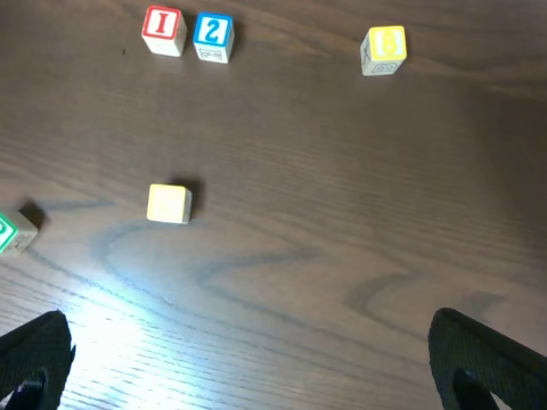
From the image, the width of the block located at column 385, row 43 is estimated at 38 millimeters.
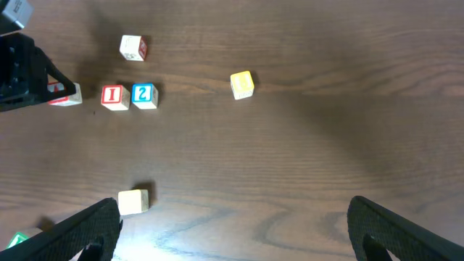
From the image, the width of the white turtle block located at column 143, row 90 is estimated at 38 millimeters.
